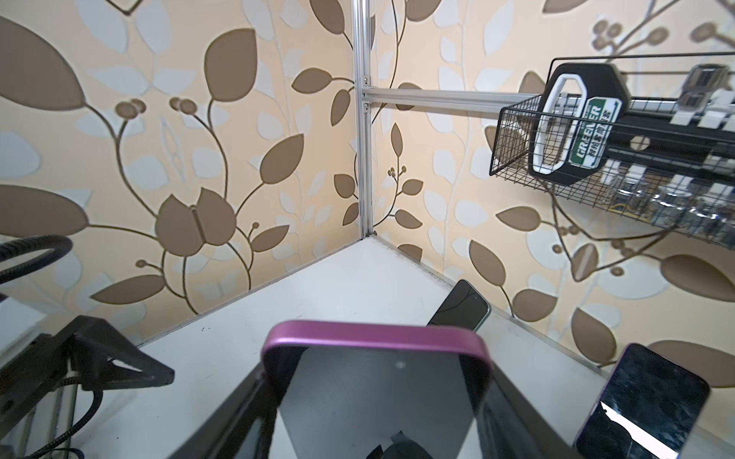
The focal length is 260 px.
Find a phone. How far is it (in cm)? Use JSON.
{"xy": [463, 311], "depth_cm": 40.6}
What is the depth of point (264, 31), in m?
0.547
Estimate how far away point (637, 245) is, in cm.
40.4
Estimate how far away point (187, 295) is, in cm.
61.7
